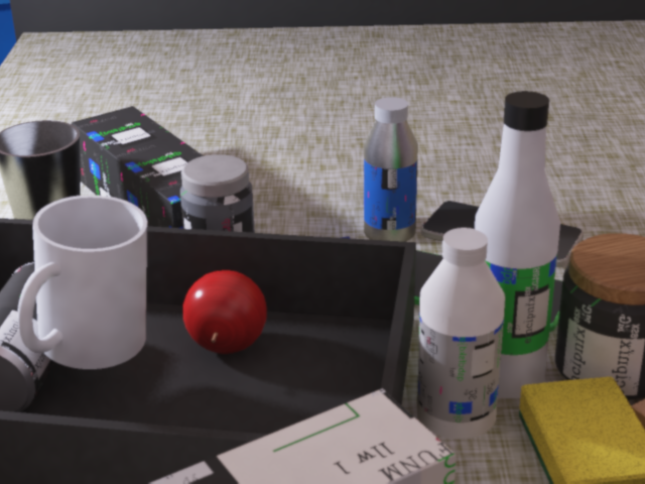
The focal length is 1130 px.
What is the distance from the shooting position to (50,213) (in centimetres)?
81.1

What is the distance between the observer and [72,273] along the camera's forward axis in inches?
30.33

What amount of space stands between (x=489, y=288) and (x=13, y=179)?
46.1 centimetres

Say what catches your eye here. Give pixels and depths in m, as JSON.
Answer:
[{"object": "mug", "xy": [87, 282], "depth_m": 0.774}, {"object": "bottle", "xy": [460, 340], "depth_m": 0.773}, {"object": "cup", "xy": [37, 171], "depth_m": 0.993}]

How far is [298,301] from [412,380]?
12.9 centimetres

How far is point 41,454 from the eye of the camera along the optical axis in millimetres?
735

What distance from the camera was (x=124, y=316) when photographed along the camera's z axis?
0.80 m

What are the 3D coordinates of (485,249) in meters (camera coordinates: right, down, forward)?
(0.110, 0.005, 0.761)

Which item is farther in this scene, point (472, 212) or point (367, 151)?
point (472, 212)

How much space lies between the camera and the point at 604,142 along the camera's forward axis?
1245mm

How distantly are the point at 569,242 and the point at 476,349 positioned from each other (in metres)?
0.30

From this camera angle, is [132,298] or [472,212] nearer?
[132,298]

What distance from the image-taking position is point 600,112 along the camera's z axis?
4.318 ft

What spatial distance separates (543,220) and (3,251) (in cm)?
46.7

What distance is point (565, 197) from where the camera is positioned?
3.727ft

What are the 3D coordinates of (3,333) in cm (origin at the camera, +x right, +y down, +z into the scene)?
(-23.4, 6.7, 82.3)

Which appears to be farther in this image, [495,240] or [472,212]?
[472,212]

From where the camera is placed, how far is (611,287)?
80.5 cm
